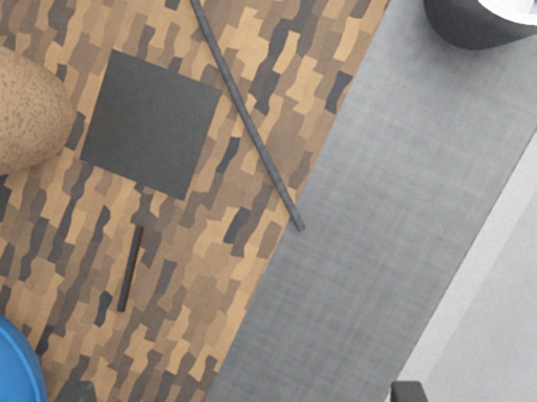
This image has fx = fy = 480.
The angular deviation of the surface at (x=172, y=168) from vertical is 90°.
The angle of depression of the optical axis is 79°.
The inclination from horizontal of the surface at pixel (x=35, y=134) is 86°.
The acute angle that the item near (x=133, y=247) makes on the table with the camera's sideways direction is 75°.
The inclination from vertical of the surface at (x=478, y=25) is 2°.
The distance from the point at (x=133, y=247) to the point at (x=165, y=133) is 3.4in.
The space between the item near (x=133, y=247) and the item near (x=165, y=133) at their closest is 1.1in.
